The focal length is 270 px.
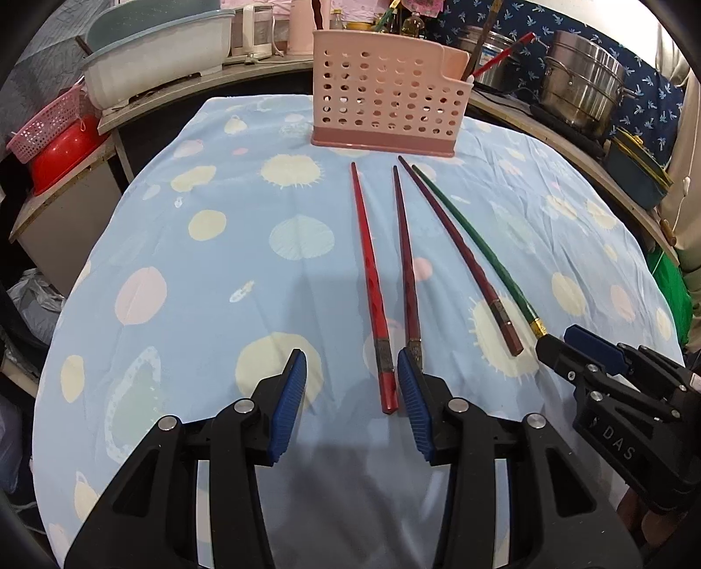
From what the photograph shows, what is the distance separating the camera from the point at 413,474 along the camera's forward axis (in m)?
0.102

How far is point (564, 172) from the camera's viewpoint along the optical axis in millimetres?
338

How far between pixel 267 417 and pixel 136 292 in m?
0.152

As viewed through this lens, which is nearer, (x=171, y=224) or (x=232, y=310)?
(x=232, y=310)

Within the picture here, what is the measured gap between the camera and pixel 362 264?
0.181 m

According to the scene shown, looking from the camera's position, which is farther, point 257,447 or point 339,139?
point 339,139

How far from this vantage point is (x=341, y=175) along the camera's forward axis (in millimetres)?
250

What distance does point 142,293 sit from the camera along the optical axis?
148 mm

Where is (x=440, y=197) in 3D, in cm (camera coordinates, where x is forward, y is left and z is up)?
(23.9, -8.5, 8.4)

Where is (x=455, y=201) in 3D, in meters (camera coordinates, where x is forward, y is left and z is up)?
(0.241, -0.102, 0.081)

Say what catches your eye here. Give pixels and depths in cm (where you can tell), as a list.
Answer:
- pink basket (47, 122)
- red chopstick (373, 288): 16.7 cm
- pale basin (158, 47)
- red bowl (65, 153)
- gold band (539, 328)
- pink perforated holder (386, 101): 24.9 cm

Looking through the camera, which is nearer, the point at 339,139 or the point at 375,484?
the point at 375,484

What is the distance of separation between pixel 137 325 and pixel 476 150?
0.437m

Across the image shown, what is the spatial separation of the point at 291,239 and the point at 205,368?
109mm

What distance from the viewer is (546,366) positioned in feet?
0.462

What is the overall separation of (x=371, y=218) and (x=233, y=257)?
0.110m

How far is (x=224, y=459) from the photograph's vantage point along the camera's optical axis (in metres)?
0.052

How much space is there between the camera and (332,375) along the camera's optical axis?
0.437ft
